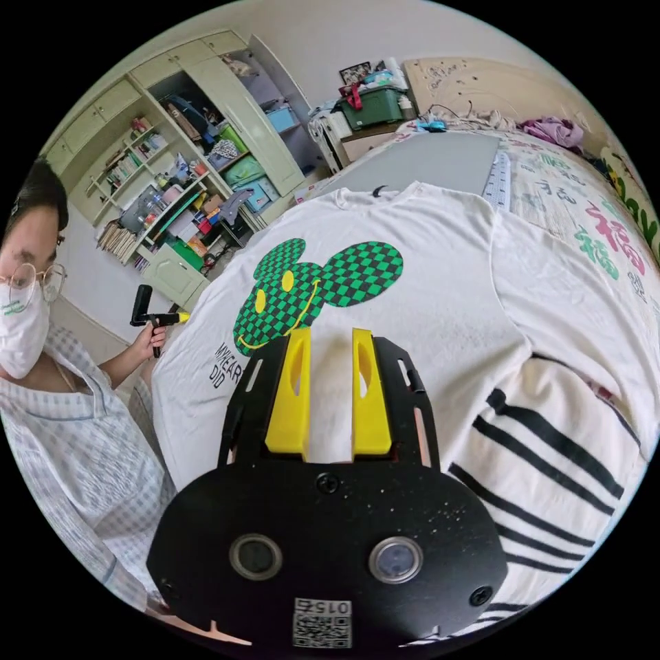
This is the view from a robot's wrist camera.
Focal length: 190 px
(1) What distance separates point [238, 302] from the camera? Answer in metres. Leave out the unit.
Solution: 0.411
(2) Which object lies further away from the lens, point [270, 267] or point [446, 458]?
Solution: point [270, 267]
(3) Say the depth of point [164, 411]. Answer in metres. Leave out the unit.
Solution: 0.341
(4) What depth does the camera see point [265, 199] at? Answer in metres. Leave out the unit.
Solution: 2.236
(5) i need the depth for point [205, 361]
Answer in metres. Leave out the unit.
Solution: 0.359
